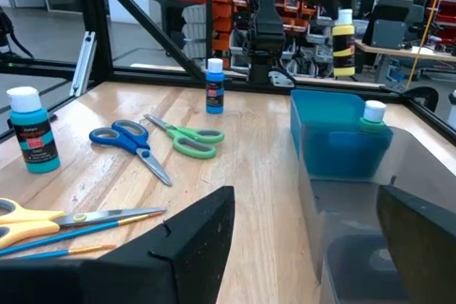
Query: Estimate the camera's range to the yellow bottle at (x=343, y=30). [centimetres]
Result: 46.5 cm.
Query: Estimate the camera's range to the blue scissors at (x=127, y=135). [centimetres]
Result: 45.4 cm.
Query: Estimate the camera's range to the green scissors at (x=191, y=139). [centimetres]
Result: 46.4 cm.
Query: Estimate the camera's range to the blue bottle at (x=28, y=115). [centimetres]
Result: 33.6 cm.
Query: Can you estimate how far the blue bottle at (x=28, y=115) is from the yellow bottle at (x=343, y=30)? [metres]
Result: 0.426 m.
